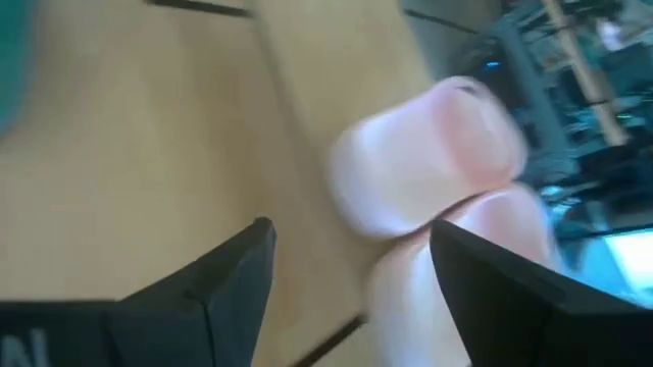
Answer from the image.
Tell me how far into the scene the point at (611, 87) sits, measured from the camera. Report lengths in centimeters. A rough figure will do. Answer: Somewhere near 262 cm.
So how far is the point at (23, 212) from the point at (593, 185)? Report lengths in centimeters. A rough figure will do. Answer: Best guess: 378 cm.
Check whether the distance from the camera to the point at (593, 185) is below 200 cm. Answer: no
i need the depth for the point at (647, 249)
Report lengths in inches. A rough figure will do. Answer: 136 in or so.
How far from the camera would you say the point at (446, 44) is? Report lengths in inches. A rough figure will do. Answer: Estimated at 125 in.
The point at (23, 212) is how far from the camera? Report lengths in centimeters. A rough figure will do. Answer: The point at (23, 212) sits about 22 cm away.
